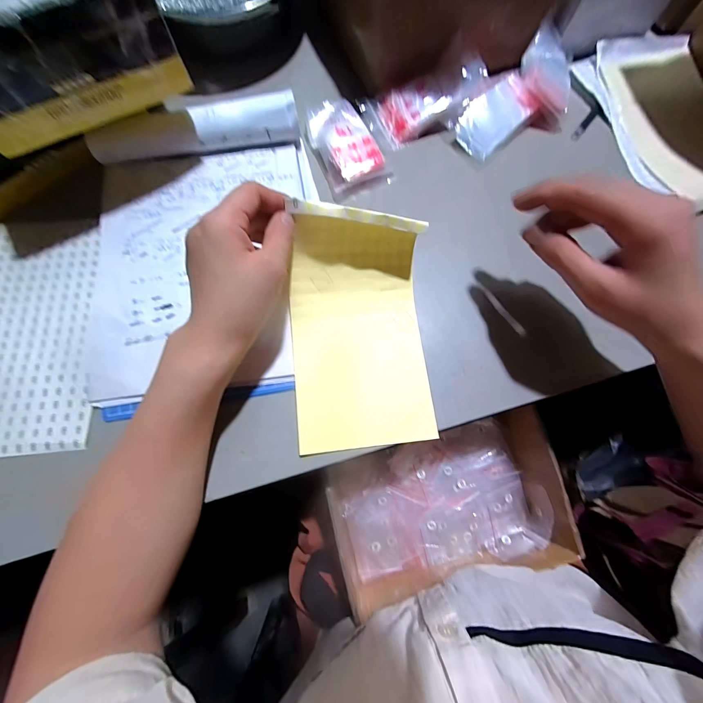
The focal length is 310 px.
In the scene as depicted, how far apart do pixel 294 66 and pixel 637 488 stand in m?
0.927

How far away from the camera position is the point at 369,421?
11.44 inches

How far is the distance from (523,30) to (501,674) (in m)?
0.617

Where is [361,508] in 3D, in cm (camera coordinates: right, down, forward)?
(1.2, 19.1, 37.4)

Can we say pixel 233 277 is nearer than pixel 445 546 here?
Yes

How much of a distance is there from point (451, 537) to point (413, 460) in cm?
10.3

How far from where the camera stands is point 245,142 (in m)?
0.339

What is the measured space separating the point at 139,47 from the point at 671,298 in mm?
433

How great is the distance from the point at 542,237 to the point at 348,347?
0.183 m

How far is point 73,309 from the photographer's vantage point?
0.307 m

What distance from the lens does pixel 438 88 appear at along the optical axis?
0.352 meters

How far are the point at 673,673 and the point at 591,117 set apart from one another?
1.746 ft

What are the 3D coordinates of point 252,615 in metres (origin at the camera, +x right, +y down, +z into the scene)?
(-0.294, 0.783, 0.913)

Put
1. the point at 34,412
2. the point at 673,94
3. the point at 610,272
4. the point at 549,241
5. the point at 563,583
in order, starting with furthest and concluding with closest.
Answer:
the point at 673,94 > the point at 563,583 > the point at 34,412 > the point at 549,241 > the point at 610,272

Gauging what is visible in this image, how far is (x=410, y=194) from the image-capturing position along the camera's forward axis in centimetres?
35.3

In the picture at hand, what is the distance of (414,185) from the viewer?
355 mm

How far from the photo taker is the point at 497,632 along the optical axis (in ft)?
0.679

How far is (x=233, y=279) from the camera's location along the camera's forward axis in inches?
8.33

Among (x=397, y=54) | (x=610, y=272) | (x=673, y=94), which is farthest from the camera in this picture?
(x=673, y=94)

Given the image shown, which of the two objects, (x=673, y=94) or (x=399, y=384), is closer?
(x=399, y=384)

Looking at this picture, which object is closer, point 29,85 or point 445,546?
point 29,85

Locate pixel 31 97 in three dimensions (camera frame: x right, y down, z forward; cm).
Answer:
(-24.7, -19.6, 23.8)

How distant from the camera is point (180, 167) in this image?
340mm
